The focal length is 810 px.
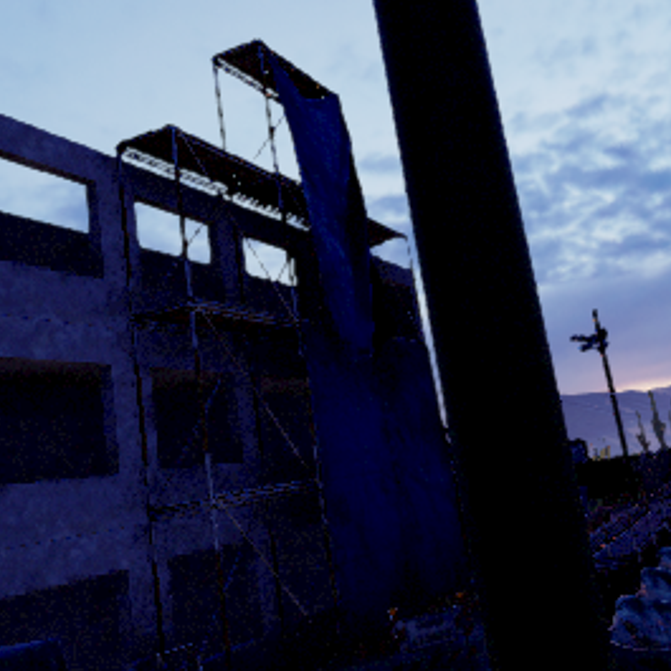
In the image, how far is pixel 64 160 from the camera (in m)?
17.8

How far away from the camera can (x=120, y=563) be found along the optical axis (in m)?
16.9

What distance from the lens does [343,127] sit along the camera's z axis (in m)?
25.2

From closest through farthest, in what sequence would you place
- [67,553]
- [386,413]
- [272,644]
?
[67,553] < [272,644] < [386,413]

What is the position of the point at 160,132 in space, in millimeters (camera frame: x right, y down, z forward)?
(-3690, -4563, 18590)

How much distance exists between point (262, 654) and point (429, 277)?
19.0 metres

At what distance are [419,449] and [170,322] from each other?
9.55 metres

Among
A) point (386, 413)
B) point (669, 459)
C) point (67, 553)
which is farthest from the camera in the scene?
point (669, 459)

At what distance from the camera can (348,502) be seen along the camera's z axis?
69.1 feet

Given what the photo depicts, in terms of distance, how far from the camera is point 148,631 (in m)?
17.1

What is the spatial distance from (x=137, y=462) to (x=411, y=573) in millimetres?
9077

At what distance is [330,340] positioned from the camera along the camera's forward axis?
2204 cm

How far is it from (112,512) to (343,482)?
6045 mm

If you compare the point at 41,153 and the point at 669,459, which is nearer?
the point at 41,153

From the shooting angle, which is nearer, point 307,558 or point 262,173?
point 262,173

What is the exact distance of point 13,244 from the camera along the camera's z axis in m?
21.6

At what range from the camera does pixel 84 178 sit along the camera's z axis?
1820 centimetres

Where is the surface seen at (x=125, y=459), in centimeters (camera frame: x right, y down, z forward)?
(-399, 238, 1751)

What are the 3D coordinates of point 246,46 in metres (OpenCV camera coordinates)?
(-2.30, -8.08, 22.66)

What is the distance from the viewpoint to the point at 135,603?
668 inches

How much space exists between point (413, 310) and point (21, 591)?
773 inches

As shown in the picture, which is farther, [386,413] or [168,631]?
[386,413]

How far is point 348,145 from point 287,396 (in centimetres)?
991
